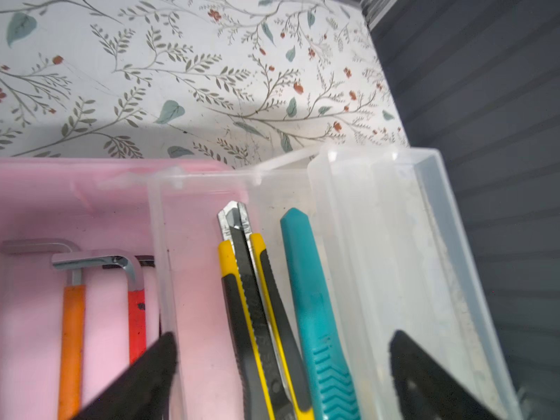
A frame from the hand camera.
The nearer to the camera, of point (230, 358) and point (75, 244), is point (75, 244).
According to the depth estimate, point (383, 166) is 6.5 inches from the camera.
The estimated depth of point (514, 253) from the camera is 14.9 inches.
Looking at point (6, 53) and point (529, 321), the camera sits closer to point (6, 53).
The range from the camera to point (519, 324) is 15.4 inches.
